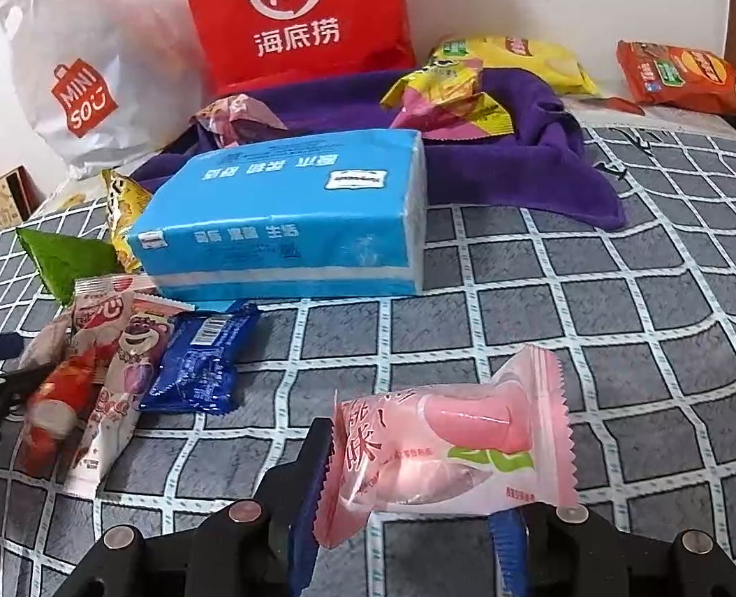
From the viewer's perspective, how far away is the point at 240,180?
0.700 feet

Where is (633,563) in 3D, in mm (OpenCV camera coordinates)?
(48, 49, 58)

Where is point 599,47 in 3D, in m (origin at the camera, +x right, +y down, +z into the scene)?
(0.291, -0.336, 0.436)

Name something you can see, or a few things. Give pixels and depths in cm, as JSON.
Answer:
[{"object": "blue tissue pack", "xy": [288, 217], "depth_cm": 18.8}, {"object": "pink peach candy packet", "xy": [456, 440], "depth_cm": 9.4}]

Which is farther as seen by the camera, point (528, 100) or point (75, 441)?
point (528, 100)

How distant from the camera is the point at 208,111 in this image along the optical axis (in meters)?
0.343

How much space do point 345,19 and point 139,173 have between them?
24.7 cm

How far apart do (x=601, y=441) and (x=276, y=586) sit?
128mm

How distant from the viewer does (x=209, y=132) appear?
383 millimetres

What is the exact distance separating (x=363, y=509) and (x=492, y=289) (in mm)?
142

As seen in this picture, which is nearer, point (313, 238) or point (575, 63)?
point (313, 238)

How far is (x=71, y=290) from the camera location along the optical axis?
0.248 m

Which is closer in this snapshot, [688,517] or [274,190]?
[688,517]

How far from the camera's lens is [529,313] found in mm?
193

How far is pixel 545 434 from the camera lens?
9.2 cm

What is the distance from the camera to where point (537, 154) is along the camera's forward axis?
9.15 inches

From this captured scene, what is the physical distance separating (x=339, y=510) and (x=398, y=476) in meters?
0.017

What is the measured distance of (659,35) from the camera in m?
0.401
